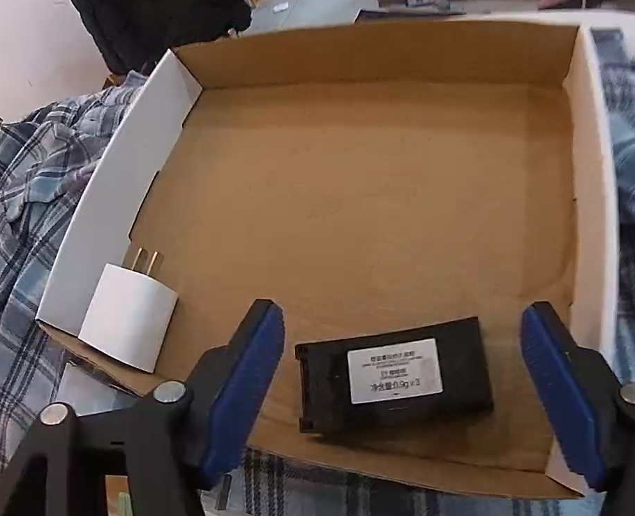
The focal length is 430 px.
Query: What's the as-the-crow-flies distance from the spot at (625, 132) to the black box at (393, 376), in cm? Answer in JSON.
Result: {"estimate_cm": 15.1}
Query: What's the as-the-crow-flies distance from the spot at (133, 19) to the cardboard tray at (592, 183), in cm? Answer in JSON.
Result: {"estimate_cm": 148.7}
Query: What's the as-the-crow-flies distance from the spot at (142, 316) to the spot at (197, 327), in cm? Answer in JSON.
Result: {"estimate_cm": 2.7}
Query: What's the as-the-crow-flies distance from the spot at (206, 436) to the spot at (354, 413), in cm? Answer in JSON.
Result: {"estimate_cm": 7.6}
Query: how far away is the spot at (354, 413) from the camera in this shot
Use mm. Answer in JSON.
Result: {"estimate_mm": 141}
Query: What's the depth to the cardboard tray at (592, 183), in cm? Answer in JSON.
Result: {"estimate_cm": 12.7}
